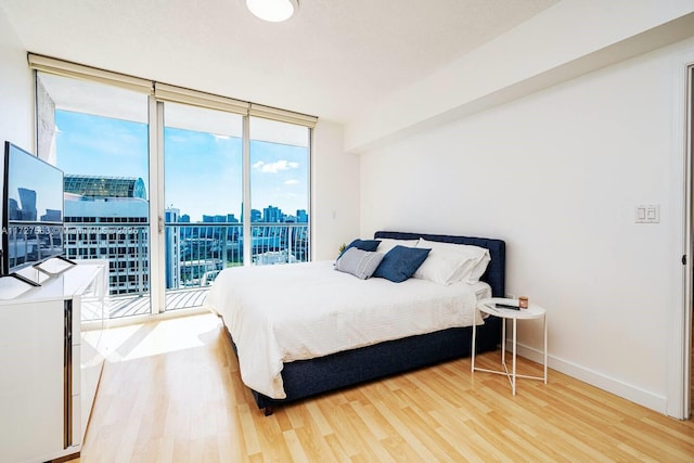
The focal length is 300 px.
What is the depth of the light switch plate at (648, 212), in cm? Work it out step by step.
Opposite edges: (634, 213), (659, 213)
Actual size ≈ 15.2 cm
Size in the image = 659 - 634 = 25 px
Distance = focal length × actual size / size in the image = 300 × 15.2 / 25 = 182.4 cm
